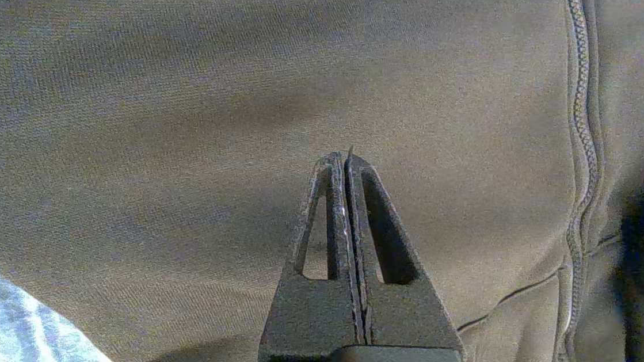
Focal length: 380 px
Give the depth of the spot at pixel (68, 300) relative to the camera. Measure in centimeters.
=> That's 12 cm.
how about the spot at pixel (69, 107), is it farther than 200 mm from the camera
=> no
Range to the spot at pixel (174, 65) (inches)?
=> Its depth is about 5 in.
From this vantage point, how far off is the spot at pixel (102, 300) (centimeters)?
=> 12 cm, roughly.
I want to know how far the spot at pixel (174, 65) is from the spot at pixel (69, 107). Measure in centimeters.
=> Straight line: 3 cm.
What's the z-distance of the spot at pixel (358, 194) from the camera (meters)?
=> About 0.10 m from the camera.
